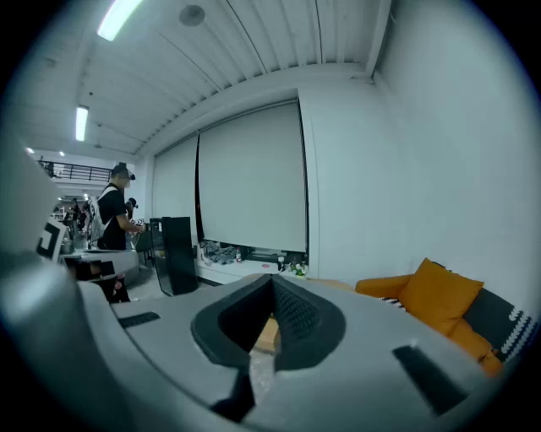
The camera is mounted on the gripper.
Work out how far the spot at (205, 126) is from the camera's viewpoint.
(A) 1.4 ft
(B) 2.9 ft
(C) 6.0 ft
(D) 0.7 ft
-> (C) 6.0 ft
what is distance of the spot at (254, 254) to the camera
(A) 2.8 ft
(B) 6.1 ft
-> (B) 6.1 ft
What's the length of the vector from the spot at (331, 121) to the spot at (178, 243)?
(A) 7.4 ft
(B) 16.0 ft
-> (A) 7.4 ft
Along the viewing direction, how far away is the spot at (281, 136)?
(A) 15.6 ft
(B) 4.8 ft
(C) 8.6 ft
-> (B) 4.8 ft
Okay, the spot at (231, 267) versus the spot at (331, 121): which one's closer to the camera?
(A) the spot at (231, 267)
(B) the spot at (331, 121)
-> (B) the spot at (331, 121)
